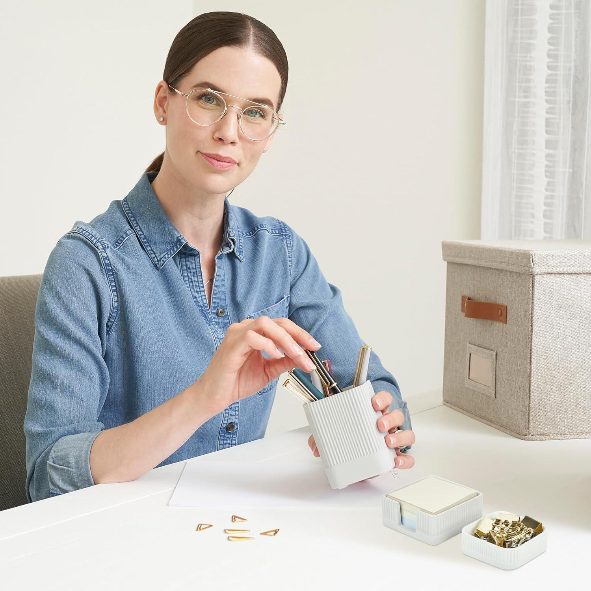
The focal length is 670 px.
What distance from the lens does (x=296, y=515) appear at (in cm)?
64

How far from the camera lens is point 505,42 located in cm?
166

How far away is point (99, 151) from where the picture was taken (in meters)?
2.11

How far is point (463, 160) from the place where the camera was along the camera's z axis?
182 cm

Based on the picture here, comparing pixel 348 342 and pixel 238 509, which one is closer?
pixel 238 509

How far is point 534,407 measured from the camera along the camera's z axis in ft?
2.84

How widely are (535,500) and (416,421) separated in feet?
0.90

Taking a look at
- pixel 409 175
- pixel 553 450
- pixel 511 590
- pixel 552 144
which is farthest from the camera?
pixel 409 175

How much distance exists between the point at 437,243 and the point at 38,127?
119 centimetres

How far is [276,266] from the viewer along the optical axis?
1081 millimetres

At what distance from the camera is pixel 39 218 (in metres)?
1.97

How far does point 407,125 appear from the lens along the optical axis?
1.93m

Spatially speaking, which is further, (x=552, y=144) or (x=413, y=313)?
(x=413, y=313)

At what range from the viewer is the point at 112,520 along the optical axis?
2.05 ft

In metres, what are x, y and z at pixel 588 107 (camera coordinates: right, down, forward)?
(0.68, -0.43, 1.55)

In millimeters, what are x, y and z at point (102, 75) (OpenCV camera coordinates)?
(-600, -682, 2092)

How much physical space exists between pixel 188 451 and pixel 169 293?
231mm

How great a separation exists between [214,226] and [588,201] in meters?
0.99

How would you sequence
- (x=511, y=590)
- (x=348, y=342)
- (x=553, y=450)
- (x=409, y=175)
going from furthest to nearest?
(x=409, y=175) > (x=348, y=342) > (x=553, y=450) > (x=511, y=590)

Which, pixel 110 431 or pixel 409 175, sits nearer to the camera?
pixel 110 431

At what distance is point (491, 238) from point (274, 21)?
1020 mm

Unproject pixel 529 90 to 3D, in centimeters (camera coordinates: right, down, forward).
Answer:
(57, -50, 164)

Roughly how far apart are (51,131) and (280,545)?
171cm
